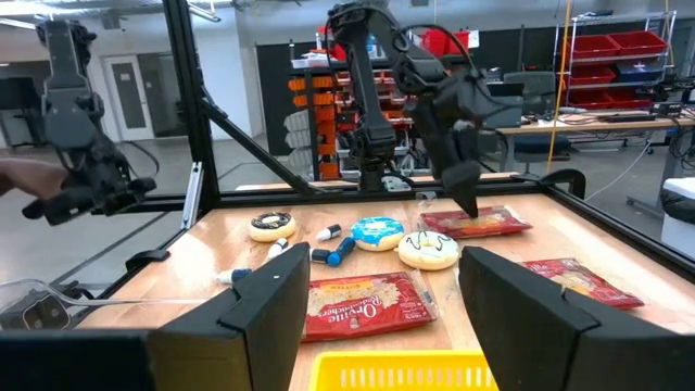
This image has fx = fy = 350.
How much larger is the depth of point 559,40 than that of point 353,212? Roughly is fine. Use a full sentence.
Answer: The difference in camera distance, point 559,40 minus point 353,212, is 294 cm.
How much larger is the depth of point 421,165 than that of point 99,302? Roughly is fine. Use a full sentence.
Answer: The difference in camera distance, point 421,165 minus point 99,302, is 201 cm.
How much larger is the depth of point 393,45 than that of point 332,294? Roughly is fine. Use a full sentence.
Answer: The difference in camera distance, point 393,45 minus point 332,294, is 19 cm.
quick q: point 624,320 under 2.9 cm from the cam? Answer yes or no.
Answer: No
